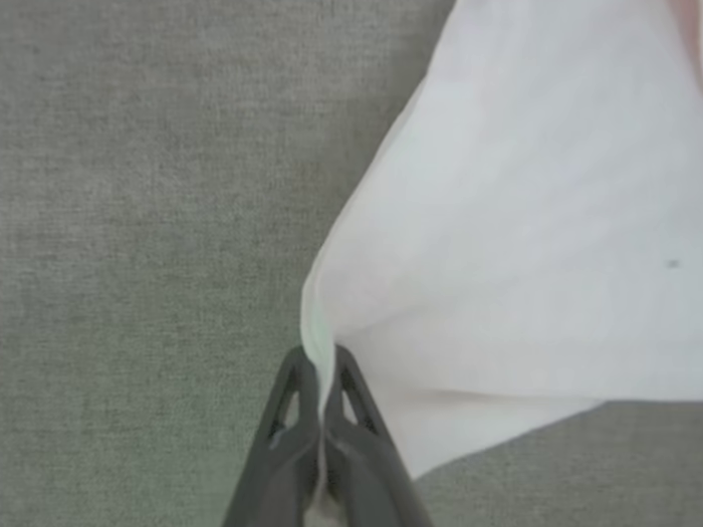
What's the depth of the spot at (325,100) in this frame? In m, please.
0.133 m
Under 0.069 m from the camera, the spot at (123,328)? Reply YES or NO.
NO
In this photo, does the spot at (47,247) lie less than 0.18 m from the point the shot was taken from? Reply YES or NO.
YES
In three-dimensional space, how far apart are the spot at (185,452) and the spot at (123,328)? In m, please.
0.039 m
please estimate depth for the spot at (185,452)
In m, please.
0.134 m
